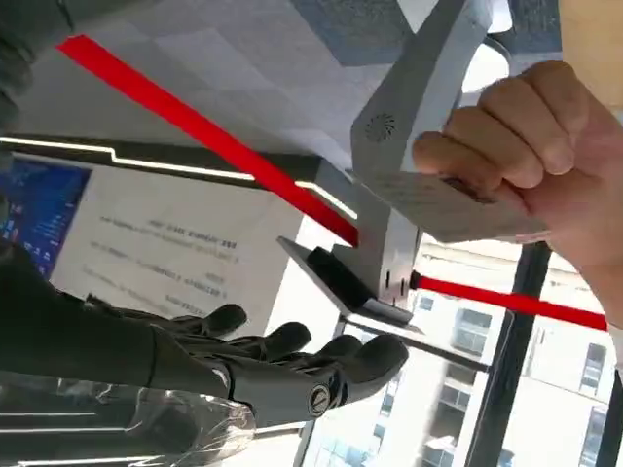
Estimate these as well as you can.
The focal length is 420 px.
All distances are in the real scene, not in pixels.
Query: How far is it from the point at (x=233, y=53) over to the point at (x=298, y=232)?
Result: 1.26 meters
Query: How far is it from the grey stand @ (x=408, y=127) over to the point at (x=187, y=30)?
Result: 1.37 meters
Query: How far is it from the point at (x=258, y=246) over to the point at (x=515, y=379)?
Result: 1.98 meters
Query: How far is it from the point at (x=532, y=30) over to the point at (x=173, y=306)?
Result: 2.78 meters
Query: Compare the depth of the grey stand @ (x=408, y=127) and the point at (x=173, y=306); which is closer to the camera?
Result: the grey stand @ (x=408, y=127)
